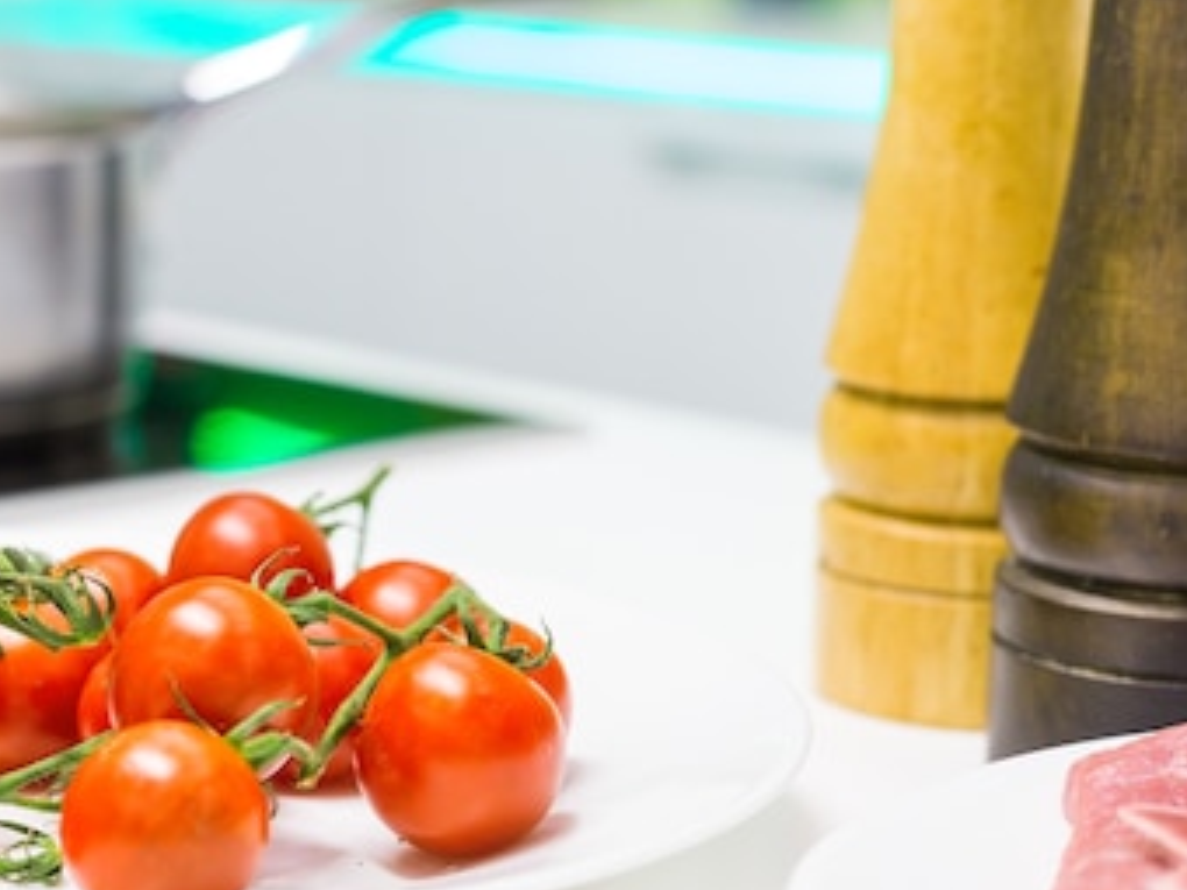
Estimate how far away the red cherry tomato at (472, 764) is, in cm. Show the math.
Endpoints: (458, 643), (458, 861)
Real span ≈ 5.0 cm
Apparent span = 861 − 643 = 218 px
Focal length ≈ 2750 px
Depth = focal length × real span / apparent span = 2750 × 5.0 / 218 = 63.1 cm
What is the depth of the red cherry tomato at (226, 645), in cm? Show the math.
Endpoints: (109, 665), (317, 666)
Real span ≈ 4.9 cm
Apparent span = √((317 − 109)² + (666 − 665)²) = 208 px
Depth = focal length × real span / apparent span = 2750 × 4.9 / 208 = 64.8 cm
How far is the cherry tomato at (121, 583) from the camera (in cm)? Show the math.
Endpoints: (78, 551), (134, 614)
Real span ≈ 2.3 cm
Apparent span = √((134 − 78)² + (614 − 551)²) = 84 px
Depth = focal length × real span / apparent span = 2750 × 2.3 / 84 = 75.3 cm
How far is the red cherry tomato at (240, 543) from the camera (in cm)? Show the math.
Endpoints: (168, 558), (334, 573)
Real span ≈ 4.5 cm
Apparent span = √((334 − 168)² + (573 − 558)²) = 167 px
Depth = focal length × real span / apparent span = 2750 × 4.5 / 167 = 74.1 cm
